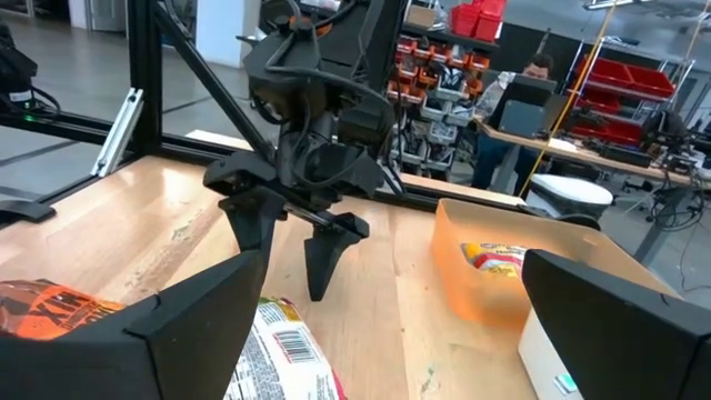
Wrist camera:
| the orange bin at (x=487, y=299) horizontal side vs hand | right |
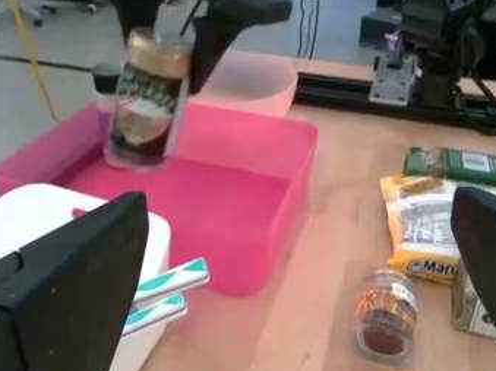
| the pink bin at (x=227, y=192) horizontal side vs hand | left |
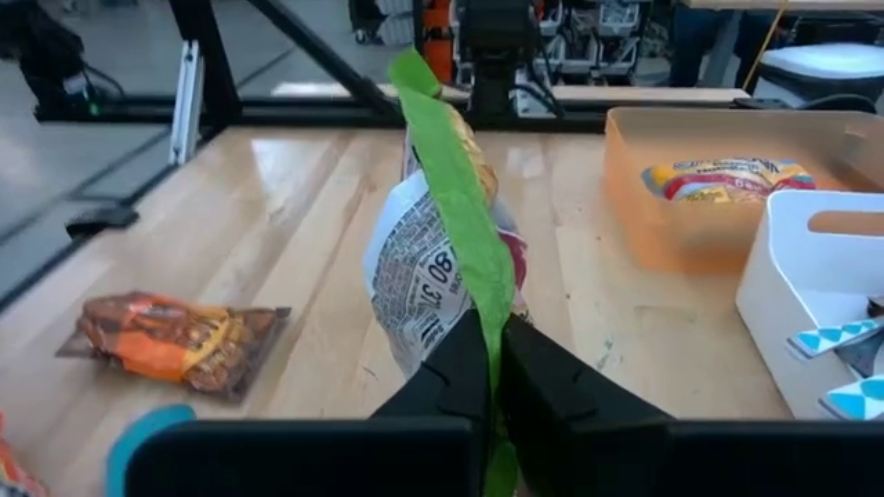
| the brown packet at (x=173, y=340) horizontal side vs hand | left |
